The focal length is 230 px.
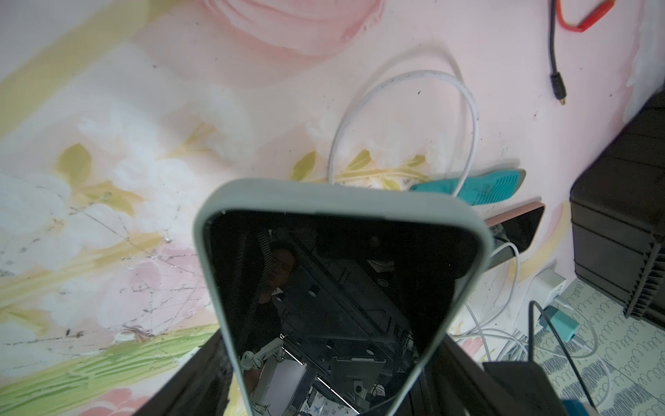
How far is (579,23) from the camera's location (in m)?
0.21

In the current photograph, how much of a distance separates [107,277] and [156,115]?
0.313 feet

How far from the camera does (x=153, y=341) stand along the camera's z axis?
0.17 m

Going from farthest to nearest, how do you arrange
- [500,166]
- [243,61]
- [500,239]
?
[500,239], [500,166], [243,61]

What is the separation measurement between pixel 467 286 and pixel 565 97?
0.30m

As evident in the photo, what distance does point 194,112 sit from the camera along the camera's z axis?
122 millimetres

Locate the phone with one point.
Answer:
(335,288)

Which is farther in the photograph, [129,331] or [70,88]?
[129,331]

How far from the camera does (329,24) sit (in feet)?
0.43

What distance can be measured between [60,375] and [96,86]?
0.569 ft

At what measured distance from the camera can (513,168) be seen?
26.7cm

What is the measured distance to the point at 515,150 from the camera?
0.25 m

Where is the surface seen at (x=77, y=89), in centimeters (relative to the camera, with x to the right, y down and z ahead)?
(-11.0, -4.6, 10.1)

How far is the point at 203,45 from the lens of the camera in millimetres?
113

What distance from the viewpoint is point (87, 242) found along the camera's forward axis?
0.414 feet

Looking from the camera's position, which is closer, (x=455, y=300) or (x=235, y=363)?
(x=455, y=300)

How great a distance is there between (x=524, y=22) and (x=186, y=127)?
261mm

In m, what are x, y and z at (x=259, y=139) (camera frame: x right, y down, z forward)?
(-0.042, -0.036, 0.140)
